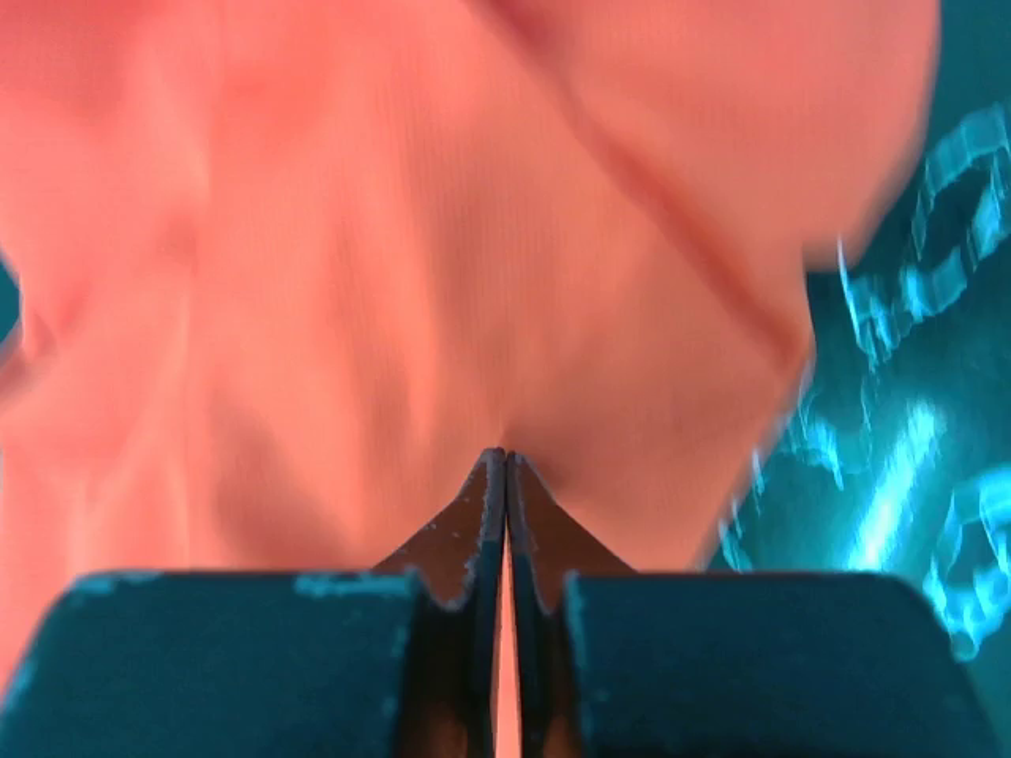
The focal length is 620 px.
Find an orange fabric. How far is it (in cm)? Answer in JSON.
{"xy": [335, 248], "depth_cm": 14.1}
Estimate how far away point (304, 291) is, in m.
0.145
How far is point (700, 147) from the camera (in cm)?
12.8
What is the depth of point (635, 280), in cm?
13.4
